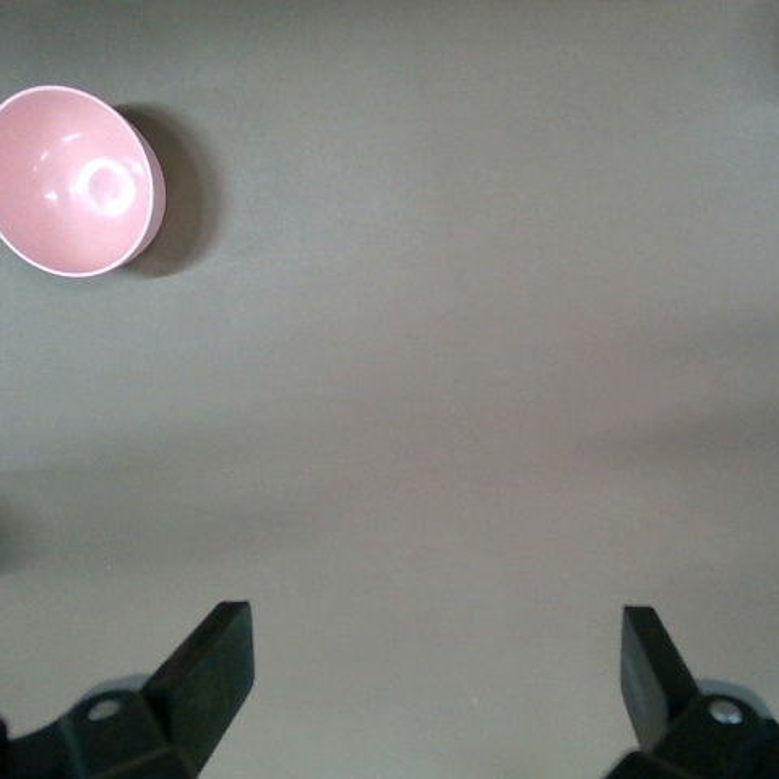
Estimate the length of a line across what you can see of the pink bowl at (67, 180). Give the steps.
Real size ≈ 13.2 cm
Edge pixels: (5, 243), (128, 121)
Apparent size = sqrt((128 - 5)^2 + (243 - 121)^2) = 173 px
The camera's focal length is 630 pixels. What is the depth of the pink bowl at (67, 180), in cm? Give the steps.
Depth = focal length * real size / apparent size = 630 * 13.2 / 173 = 48.1 cm
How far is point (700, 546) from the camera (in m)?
0.561
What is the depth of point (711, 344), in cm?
51.9
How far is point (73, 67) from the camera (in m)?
0.494
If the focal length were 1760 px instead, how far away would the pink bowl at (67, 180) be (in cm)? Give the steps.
Depth = focal length * real size / apparent size = 1760 * 13.2 / 173 = 134.3 cm
